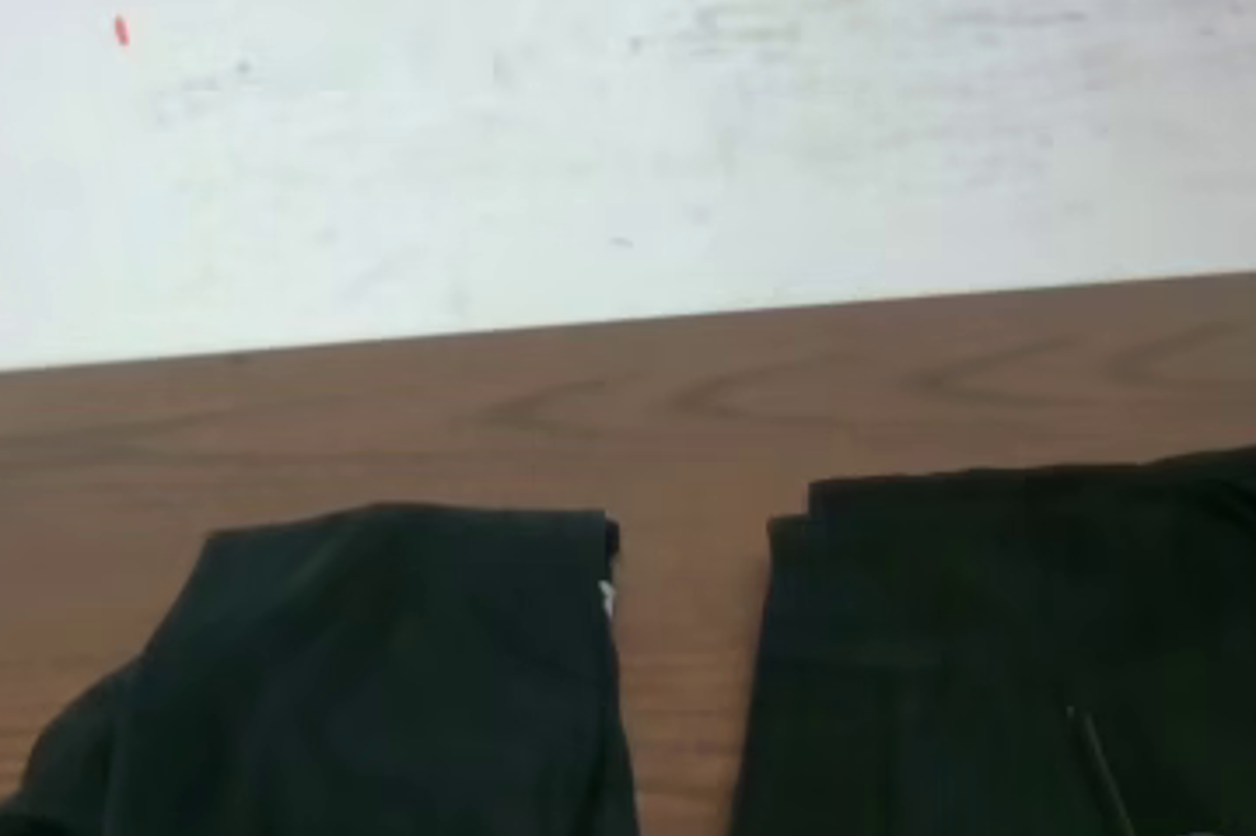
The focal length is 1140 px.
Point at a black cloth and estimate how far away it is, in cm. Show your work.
Location: (330, 795)
Edge pixels: (22, 783), (621, 730)
Size in the image = sqrt((621 - 22)**2 + (783 - 730)**2) = 601 px
Physical size ~ 16.9 cm
Distance = focal length * physical size / size in the image = 1140 * 16.9 / 601 = 32.1 cm
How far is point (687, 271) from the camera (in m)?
0.589
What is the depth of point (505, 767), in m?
0.300
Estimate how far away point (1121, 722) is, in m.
0.319
